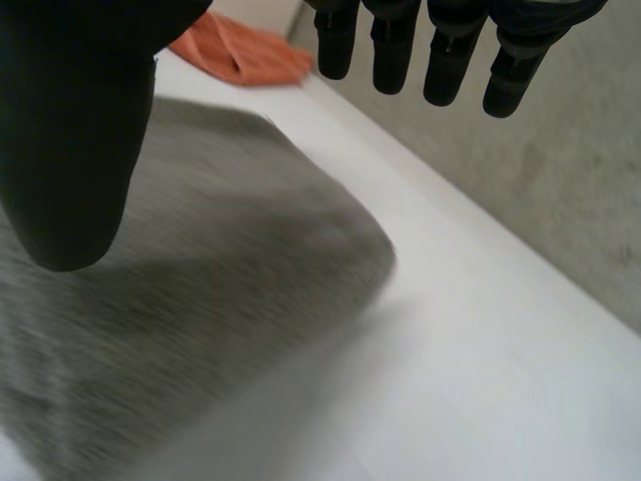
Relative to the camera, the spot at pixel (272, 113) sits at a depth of 49 cm.
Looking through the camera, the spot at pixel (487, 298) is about 37 cm away.
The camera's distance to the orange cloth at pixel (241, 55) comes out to 55 cm.
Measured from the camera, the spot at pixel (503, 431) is 23 cm away.
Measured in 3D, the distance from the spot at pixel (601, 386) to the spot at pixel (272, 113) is 44 cm.
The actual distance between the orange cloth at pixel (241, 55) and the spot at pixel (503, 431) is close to 53 cm.
